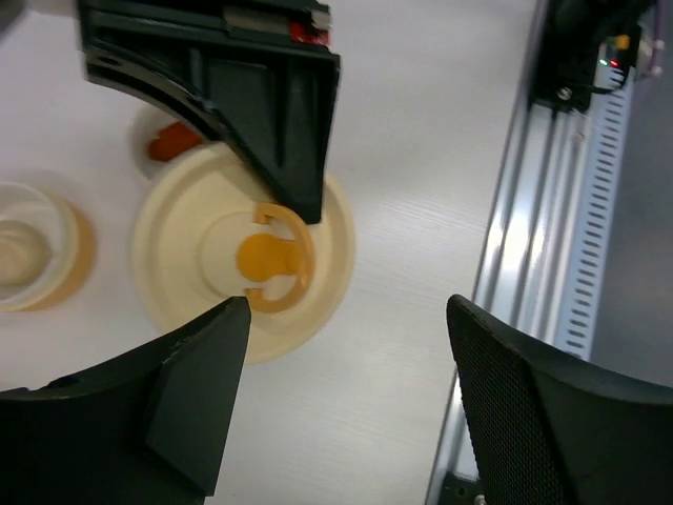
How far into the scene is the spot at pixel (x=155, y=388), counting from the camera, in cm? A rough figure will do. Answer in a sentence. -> From the viewpoint of this photo, the spot at pixel (x=155, y=388) is 8 cm away.
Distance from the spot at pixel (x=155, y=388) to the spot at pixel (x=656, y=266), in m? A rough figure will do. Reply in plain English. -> Straight-line distance, the spot at pixel (x=656, y=266) to the spot at pixel (x=155, y=388): 0.52 m.
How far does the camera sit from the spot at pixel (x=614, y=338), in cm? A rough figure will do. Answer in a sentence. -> Seen from the camera, the spot at pixel (x=614, y=338) lies at a depth of 42 cm.
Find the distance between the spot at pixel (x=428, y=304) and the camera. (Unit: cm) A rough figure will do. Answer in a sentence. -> The camera is separated from the spot at pixel (x=428, y=304) by 42 cm.
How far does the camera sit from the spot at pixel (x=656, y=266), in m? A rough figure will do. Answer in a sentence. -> The estimated depth of the spot at pixel (x=656, y=266) from the camera is 0.44 m.
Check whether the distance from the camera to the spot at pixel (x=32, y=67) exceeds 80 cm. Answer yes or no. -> No
